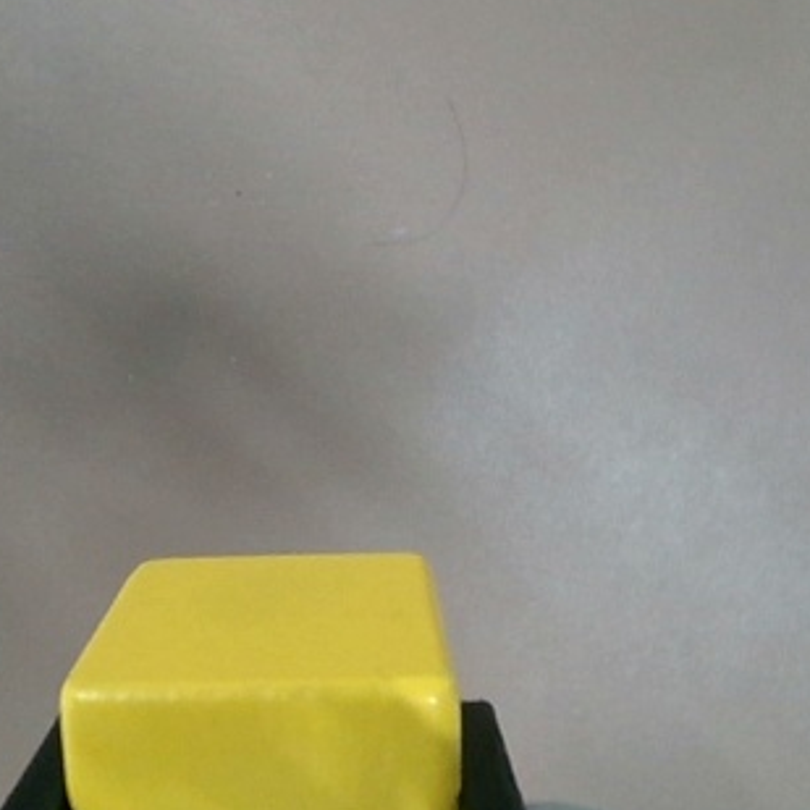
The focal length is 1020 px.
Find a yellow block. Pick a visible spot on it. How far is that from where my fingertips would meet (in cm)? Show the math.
Where the fingertips would meet: at (277, 750), depth ~ 16.4 cm
Yellow block: at (260, 706), depth ~ 12.3 cm
Ahead = object depth - fingertip depth = 12.3 - 16.4 = -4.1 cm
Right of the fingertips ~ 0.1 cm
Down from the fingertips ~ -2.0 cm
Total distance = sqrt(ahead**2 + right**2 + down**2) = sqrt((-4.1)**2 + 0.1**2 + (-2.0)**2) = 4.6 cm
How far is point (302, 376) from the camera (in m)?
0.357
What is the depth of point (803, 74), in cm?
34.4
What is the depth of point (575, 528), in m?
0.352
